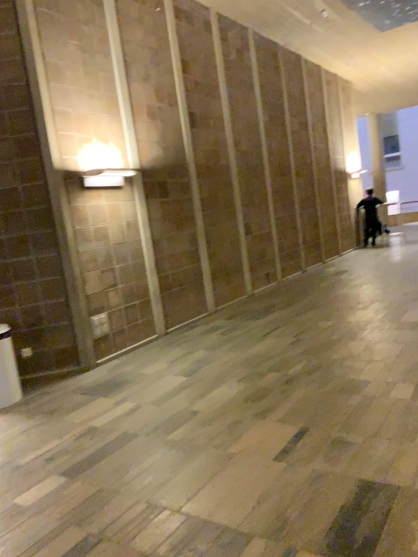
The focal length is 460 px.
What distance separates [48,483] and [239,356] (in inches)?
94.2

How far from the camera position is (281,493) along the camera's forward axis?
2385 mm

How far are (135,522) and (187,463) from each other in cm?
56

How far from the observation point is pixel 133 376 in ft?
15.1

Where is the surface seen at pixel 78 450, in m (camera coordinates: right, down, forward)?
(-0.89, 1.23, 3.19)

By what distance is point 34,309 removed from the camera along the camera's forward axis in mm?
4805

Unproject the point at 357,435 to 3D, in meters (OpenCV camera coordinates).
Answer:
(0.92, 1.00, 2.85)

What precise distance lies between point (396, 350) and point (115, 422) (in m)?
2.58

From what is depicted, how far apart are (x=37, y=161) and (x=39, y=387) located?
2.32 meters

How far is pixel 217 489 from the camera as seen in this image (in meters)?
2.50

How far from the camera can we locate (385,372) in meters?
3.78

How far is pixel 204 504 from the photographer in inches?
93.9

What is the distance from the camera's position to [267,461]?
8.91 ft

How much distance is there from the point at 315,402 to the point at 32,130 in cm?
378

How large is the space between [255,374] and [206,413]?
85cm

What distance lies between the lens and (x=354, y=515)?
2.14 m

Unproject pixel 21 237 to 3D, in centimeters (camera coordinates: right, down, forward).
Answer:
(-191, -36, 474)

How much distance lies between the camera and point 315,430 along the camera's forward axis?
2988 mm
